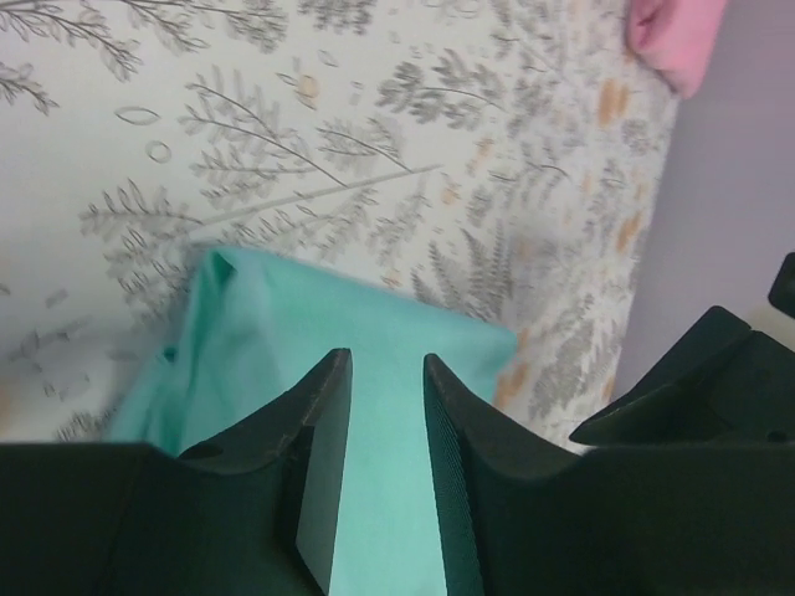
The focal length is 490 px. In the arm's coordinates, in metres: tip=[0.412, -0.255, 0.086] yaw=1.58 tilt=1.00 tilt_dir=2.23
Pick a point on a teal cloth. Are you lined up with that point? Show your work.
Teal cloth: pixel (266, 313)
Where the gripper would land if lowered straight down: (268, 319)
Offset right in the image ≈ -0.001 m
Offset up in the image ≈ 0.002 m
Image right, in the arm's axes = (cos(yaw), sin(yaw)) = (cos(1.58), sin(1.58)) = (-0.009, 1.000)
Image up, in the arm's axes = (-sin(yaw), cos(yaw)) = (-1.000, -0.009)
Move = offset right × image right + offset up × image up = -0.001 × (-0.009, 1.000) + 0.002 × (-1.000, -0.009) = (-0.002, -0.001) m
Goal = tip + move = (0.412, -0.255) + (-0.002, -0.001) = (0.410, -0.256) m
Length of the move = √((-0.002)² + (-0.001)²) = 0.002 m
Lined up (within 0.02 m)? 0.002 < 0.02, so yes
